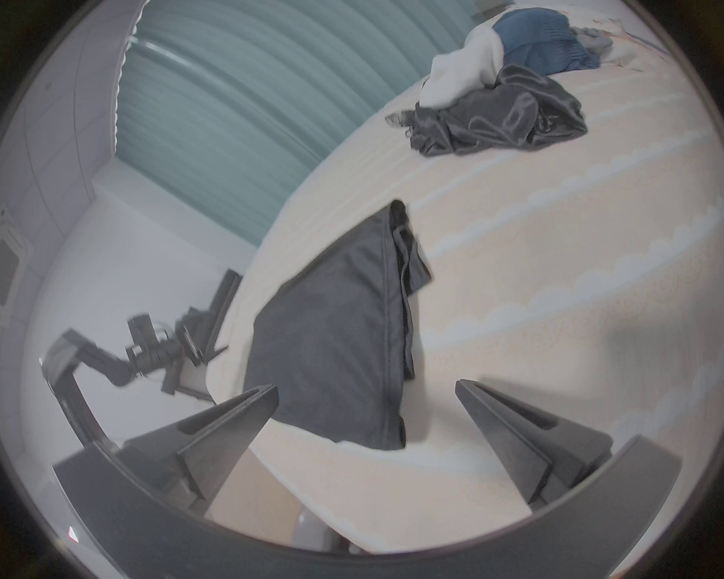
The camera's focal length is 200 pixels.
<question>From the camera, how far is pixel x=254, y=228? (Unit: centimetres) A rough figure will do.</question>
<answer>From the lens, pixel x=254, y=228 is about 224 centimetres away.</answer>
<question>How far from the camera would you say pixel x=299, y=385 is? (Unit: centimetres) A rough figure will do.</question>
<answer>Measured from the camera, pixel x=299, y=385 is 19 centimetres away.</answer>
<question>Which of the two, pixel x=303, y=311 or pixel x=293, y=173, is further from the camera?</question>
<answer>In terms of distance to the camera, between pixel x=303, y=311 and pixel x=293, y=173 the larger belongs to pixel x=293, y=173.</answer>
<question>Please give distance of pixel x=429, y=431 from pixel x=432, y=171. (Unit: centimetres) A rough figure will do.</question>
<answer>The vector from pixel x=429, y=431 to pixel x=432, y=171 has a length of 27 centimetres.</answer>
<question>depth from camera for pixel x=432, y=171
(Unit: centimetres) A rough figure will do.</question>
<answer>Pixel x=432, y=171 is at a depth of 22 centimetres.</answer>
